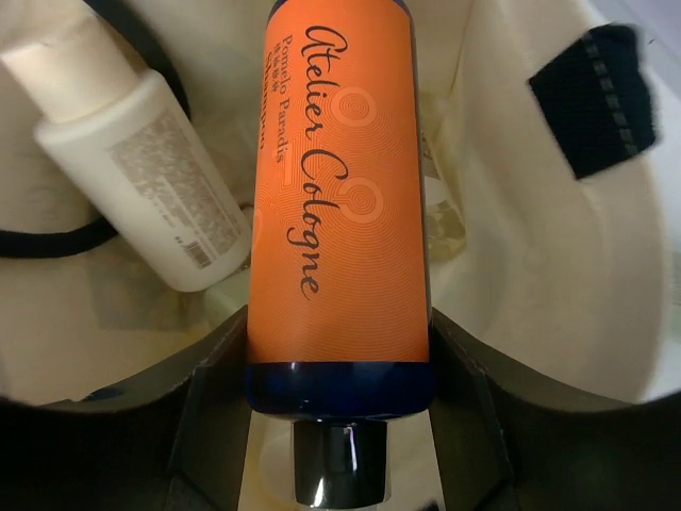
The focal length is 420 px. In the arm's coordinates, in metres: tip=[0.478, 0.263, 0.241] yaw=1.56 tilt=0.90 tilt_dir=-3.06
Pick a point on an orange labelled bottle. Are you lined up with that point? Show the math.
Orange labelled bottle: at (338, 308)
Where the gripper would land if lowered straight down: (339, 314)
Error right in the picture ~ 0.006 m
Error up in the picture ~ 0.007 m
Picture right, in the arm's axes = (cos(yaw), sin(yaw)) = (cos(1.56), sin(1.56)) = (0.011, 1.000)
Picture up, in the arm's axes = (-sin(yaw), cos(yaw)) = (-1.000, 0.011)
Move = error right * picture right + error up * picture up = 0.006 * (0.011, 1.000) + 0.007 * (-1.000, 0.011) = (-0.007, 0.006) m
Target = tip + move = (0.478, 0.263) + (-0.007, 0.006) = (0.471, 0.269) m
Distance to move = sqrt((-0.007)**2 + 0.006**2) = 0.009 m
Lined up (within 0.02 m)? 0.009 < 0.02, so yes
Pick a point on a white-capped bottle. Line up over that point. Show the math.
White-capped bottle: at (117, 130)
Where the gripper would land if lowered straight down: (339, 314)
Error right in the picture ~ -0.111 m
Error up in the picture ~ 0.083 m
Picture right, in the arm's axes = (cos(yaw), sin(yaw)) = (cos(1.56), sin(1.56)) = (0.011, 1.000)
Picture up, in the arm's axes = (-sin(yaw), cos(yaw)) = (-1.000, 0.011)
Move = error right * picture right + error up * picture up = -0.111 * (0.011, 1.000) + 0.083 * (-1.000, 0.011) = (-0.084, -0.110) m
Target = tip + move = (0.478, 0.263) + (-0.084, -0.110) = (0.394, 0.153) m
Distance to move = sqrt((-0.084)**2 + (-0.110)**2) = 0.138 m
Lined up before the move (within 0.02 m)? 0.138 >= 0.02, so no
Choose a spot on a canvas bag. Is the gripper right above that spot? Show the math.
Canvas bag: at (557, 279)
Where the gripper would land if lowered straight down: (339, 314)
Error right in the picture ~ 0.090 m
Error up in the picture ~ 0.012 m
Picture right, in the arm's axes = (cos(yaw), sin(yaw)) = (cos(1.56), sin(1.56)) = (0.011, 1.000)
Picture up, in the arm's axes = (-sin(yaw), cos(yaw)) = (-1.000, 0.011)
Move = error right * picture right + error up * picture up = 0.090 * (0.011, 1.000) + 0.012 * (-1.000, 0.011) = (-0.011, 0.090) m
Target = tip + move = (0.478, 0.263) + (-0.011, 0.090) = (0.467, 0.353) m
Distance to move = sqrt((-0.011)**2 + 0.090**2) = 0.091 m
Lined up (within 0.02 m)? 0.091 >= 0.02, so no
